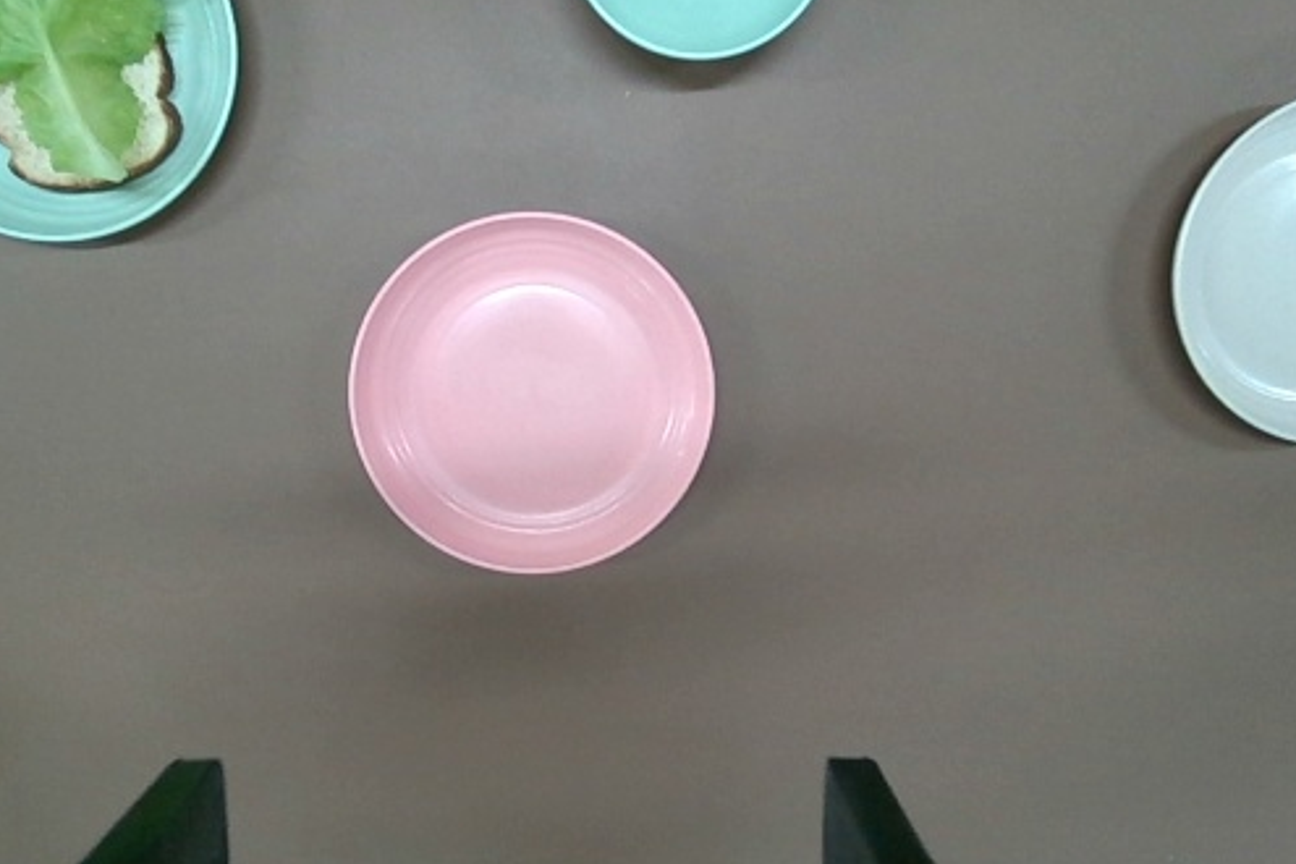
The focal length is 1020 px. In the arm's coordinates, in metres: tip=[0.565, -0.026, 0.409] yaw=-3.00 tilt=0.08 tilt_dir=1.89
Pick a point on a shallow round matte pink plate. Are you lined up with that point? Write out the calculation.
Shallow round matte pink plate: pixel (535, 360)
Going straight down, the gripper lands at: (563, 389)
Offset right in the picture ~ -0.015 m
Offset up in the picture ~ 0.017 m
Picture right, in the arm's axes = (cos(yaw), sin(yaw)) = (cos(-3.00), sin(-3.00)) = (-0.990, -0.141)
Picture up, in the arm's axes = (-sin(yaw), cos(yaw)) = (0.141, -0.990)
Move = offset right * picture right + offset up * picture up = -0.015 * (-0.990, -0.141) + 0.017 * (0.141, -0.990) = (0.017, -0.015) m
New position = tip + move = (0.565, -0.026) + (0.017, -0.015) = (0.582, -0.041) m
Length of the move = sqrt(0.017**2 + (-0.015)**2) = 0.023 m
Lined up (within 0.02 m)? 0.023 >= 0.02, so no
